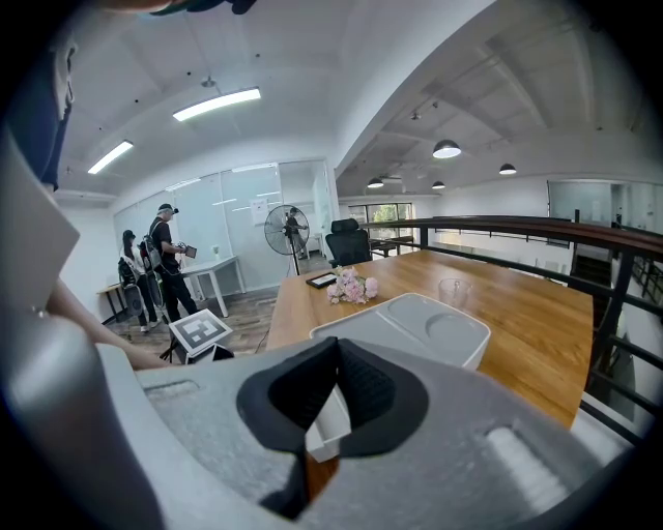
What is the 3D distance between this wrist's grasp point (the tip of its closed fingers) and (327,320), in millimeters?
345

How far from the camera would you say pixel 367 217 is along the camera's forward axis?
562.5 centimetres

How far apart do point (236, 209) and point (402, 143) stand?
15.891ft

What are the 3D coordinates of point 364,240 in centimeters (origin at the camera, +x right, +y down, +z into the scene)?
(38.4, -26.4, 187.4)

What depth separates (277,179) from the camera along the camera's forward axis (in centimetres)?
277.7

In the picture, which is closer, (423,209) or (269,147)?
(269,147)

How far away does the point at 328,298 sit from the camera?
1.774 feet

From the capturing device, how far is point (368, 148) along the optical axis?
160.92 inches

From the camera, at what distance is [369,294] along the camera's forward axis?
1.642 feet

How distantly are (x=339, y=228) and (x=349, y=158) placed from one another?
5.107 feet

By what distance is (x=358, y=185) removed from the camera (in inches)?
196.44

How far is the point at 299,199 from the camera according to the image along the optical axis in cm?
337.4

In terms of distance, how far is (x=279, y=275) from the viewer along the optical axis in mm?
3080

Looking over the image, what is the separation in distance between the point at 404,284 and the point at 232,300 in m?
2.980

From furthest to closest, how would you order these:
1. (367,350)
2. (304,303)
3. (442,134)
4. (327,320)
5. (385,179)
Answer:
(385,179) → (442,134) → (304,303) → (327,320) → (367,350)

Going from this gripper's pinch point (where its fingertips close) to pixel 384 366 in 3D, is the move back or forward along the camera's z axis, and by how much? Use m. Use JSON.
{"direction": "back", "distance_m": 0.041}

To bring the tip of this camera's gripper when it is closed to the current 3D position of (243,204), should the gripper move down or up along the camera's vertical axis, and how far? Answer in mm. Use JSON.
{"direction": "up", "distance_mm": 1172}

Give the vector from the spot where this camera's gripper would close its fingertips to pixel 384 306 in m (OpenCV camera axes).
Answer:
(0.118, 0.042, 0.212)

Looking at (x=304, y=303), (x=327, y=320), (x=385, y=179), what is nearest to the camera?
(x=327, y=320)

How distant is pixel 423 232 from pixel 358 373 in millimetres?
1382

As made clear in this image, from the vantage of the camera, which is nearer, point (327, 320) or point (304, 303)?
point (327, 320)

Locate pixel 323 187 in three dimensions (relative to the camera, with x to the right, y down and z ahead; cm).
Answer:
(-19.0, -159.8, 316.5)

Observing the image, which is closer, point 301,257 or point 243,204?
point 243,204

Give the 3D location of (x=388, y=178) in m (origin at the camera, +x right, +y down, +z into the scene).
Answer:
(2.060, -3.067, 5.149)

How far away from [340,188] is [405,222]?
13.319 feet

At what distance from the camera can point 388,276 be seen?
68.7 centimetres

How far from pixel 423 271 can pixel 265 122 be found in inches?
148.02
